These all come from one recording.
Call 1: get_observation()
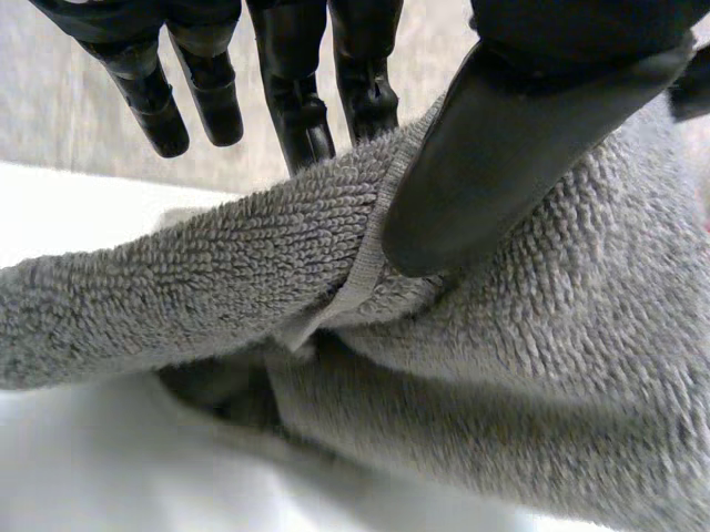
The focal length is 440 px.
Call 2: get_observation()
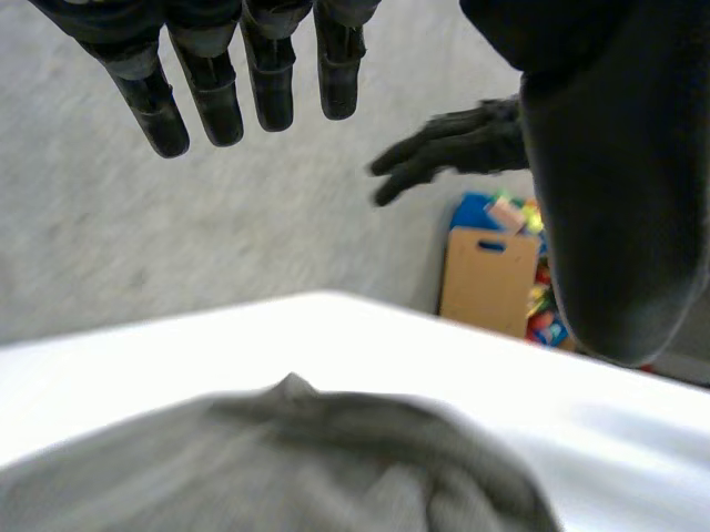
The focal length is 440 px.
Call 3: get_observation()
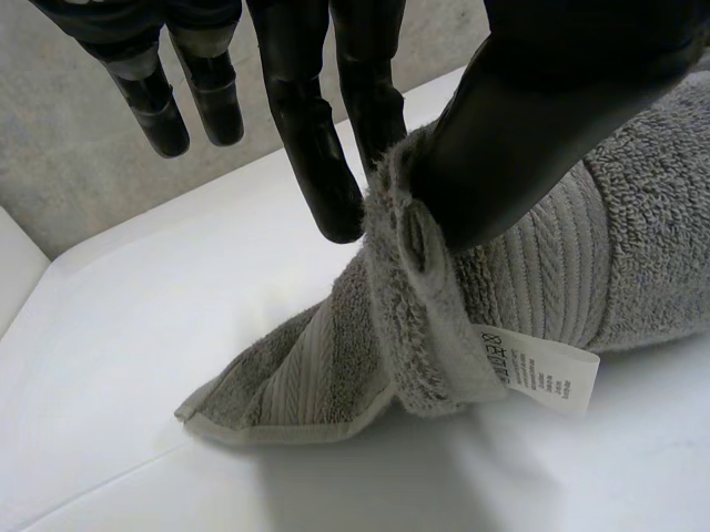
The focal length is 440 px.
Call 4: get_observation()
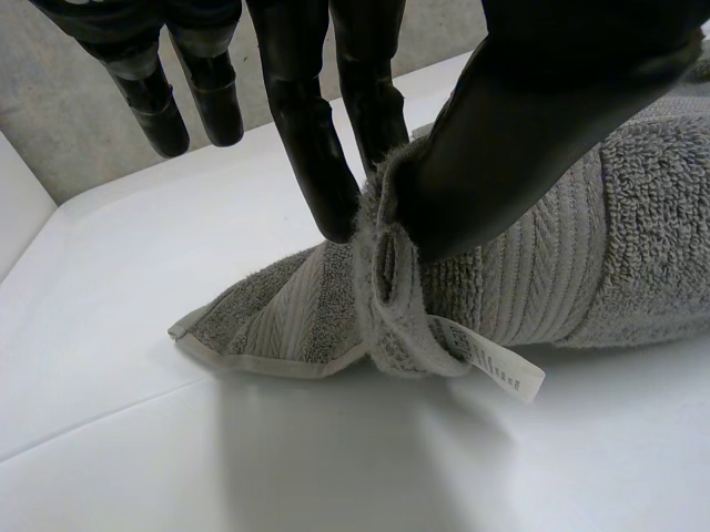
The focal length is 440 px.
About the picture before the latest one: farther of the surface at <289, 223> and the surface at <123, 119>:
surface at <123, 119>
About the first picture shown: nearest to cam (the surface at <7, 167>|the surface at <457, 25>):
surface at <7, 167>
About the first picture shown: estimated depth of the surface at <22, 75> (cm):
49.0
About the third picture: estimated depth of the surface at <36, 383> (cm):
36.2
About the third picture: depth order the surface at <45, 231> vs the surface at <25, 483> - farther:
surface at <45, 231>
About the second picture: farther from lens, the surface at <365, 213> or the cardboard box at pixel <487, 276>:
cardboard box at pixel <487, 276>
